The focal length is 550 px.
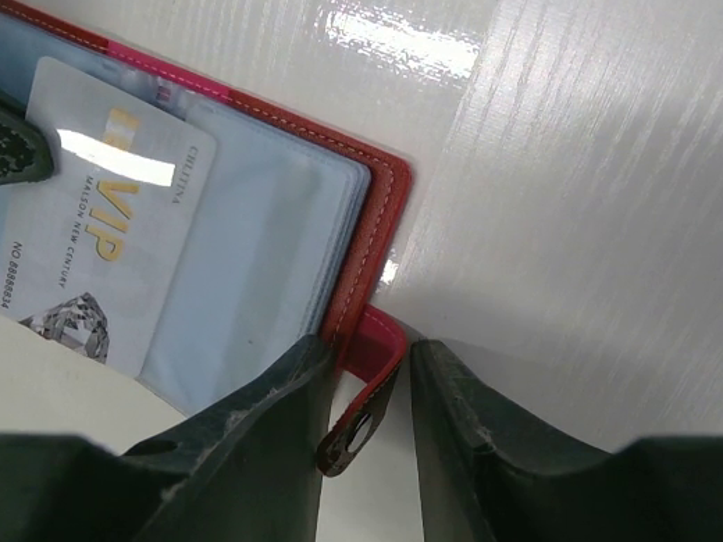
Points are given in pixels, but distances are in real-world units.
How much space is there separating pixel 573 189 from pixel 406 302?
52 millimetres

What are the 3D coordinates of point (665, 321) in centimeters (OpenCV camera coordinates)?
(7.3, 1.2, 12.7)

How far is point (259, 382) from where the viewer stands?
106 millimetres

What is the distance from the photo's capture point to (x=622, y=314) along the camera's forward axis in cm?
13.1

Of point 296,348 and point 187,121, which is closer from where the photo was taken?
point 296,348

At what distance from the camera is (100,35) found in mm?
170

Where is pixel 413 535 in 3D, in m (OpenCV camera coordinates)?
(0.016, 0.081, 0.163)

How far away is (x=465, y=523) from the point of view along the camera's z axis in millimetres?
66

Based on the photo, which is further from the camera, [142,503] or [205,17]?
[205,17]

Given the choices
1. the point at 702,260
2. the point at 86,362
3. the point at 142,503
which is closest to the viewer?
the point at 142,503

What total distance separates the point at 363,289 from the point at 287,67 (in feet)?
0.21

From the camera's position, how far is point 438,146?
5.49 inches

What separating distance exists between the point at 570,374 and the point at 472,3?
0.10 m

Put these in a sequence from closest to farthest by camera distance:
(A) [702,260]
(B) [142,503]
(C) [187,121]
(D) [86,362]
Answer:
(B) [142,503], (A) [702,260], (C) [187,121], (D) [86,362]

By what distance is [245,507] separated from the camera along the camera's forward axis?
62mm

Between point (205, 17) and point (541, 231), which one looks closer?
point (541, 231)

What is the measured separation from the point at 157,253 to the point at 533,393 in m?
0.12

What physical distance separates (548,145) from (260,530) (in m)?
0.10

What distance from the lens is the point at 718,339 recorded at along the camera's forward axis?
0.12 metres

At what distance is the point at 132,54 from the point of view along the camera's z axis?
0.17 m

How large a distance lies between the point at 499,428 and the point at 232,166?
0.340 feet

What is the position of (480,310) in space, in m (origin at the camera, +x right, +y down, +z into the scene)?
(0.031, 0.011, 0.143)

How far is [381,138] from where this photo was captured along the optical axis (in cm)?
14.5
